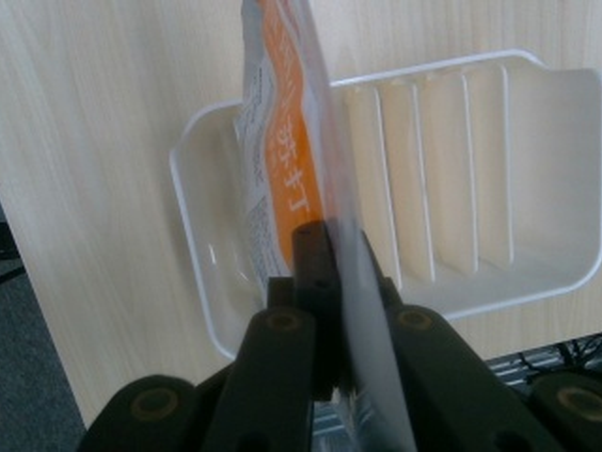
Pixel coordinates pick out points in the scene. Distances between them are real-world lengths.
Query: Judging from the image, how far is pixel <580, 106> from pixel <505, 211>?
Result: 71 mm
Query: How far does the camera sit from pixel <0, 96>?
Result: 260 mm
Query: Checking: how far is pixel <580, 106> from my camera right now?
Result: 235 mm
Query: In this picture, how far from the camera is pixel <418, 136>?
Result: 248 mm
